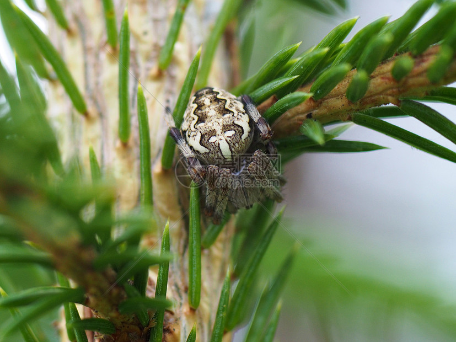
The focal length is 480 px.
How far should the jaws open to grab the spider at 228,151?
~0.8 centimeters
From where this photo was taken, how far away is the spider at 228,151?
~4.1 centimeters
